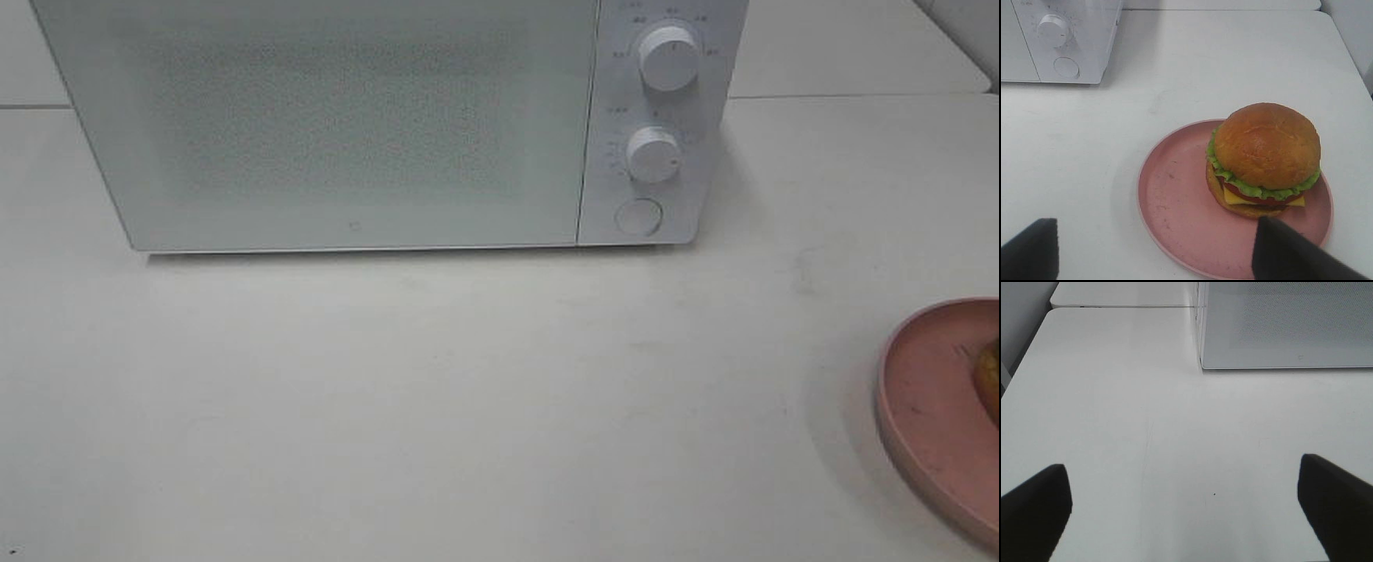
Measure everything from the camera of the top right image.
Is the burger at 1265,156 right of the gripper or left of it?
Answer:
Right
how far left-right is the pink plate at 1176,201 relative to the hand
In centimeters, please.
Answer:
3 cm to the right
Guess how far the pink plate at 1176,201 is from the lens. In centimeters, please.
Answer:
41 cm
